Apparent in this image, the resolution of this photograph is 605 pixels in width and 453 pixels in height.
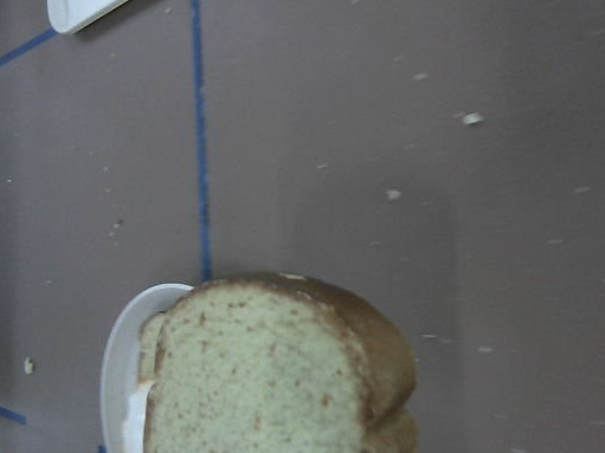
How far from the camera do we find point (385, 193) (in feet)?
0.989

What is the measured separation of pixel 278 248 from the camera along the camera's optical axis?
13.88 inches

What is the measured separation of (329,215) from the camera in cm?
32.6

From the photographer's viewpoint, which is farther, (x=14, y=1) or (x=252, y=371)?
(x=14, y=1)

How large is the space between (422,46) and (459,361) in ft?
0.538

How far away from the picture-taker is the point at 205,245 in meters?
0.400

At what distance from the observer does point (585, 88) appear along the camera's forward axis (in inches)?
9.28

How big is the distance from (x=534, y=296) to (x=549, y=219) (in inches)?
1.42

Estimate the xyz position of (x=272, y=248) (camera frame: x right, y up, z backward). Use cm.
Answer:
(-1.9, -1.5, -35.5)

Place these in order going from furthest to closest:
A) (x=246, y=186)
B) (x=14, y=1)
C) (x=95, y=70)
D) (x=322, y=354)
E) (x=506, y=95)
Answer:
1. (x=14, y=1)
2. (x=95, y=70)
3. (x=246, y=186)
4. (x=506, y=95)
5. (x=322, y=354)

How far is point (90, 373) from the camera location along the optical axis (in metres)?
0.502

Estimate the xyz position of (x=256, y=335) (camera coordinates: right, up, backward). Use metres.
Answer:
(-0.013, -0.030, -0.153)

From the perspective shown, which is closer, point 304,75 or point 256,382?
point 256,382

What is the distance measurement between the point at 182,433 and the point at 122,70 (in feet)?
1.253

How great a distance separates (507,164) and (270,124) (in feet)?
0.523

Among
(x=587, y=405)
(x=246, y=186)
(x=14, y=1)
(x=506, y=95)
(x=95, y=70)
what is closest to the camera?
(x=587, y=405)

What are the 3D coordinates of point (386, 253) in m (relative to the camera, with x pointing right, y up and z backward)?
(0.046, -0.015, -0.300)

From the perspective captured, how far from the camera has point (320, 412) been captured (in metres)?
0.138

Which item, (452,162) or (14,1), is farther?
(14,1)

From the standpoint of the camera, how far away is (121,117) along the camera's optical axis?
47.2cm

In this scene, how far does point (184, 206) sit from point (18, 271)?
0.296 m

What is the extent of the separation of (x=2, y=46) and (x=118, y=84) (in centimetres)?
25.7

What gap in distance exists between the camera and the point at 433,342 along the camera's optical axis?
281 mm
